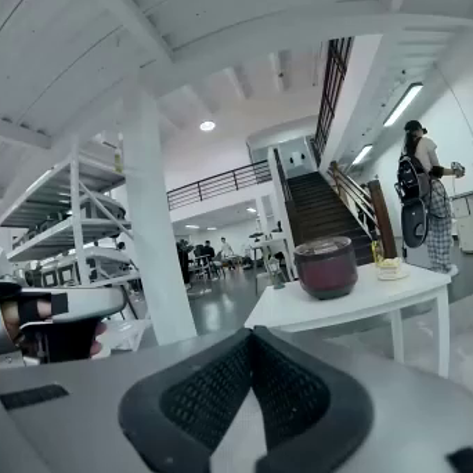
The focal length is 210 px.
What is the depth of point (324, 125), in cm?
506.1
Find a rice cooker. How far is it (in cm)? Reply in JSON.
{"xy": [328, 267], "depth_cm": 74.9}
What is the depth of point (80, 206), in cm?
130.0
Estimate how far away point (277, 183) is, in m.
3.33
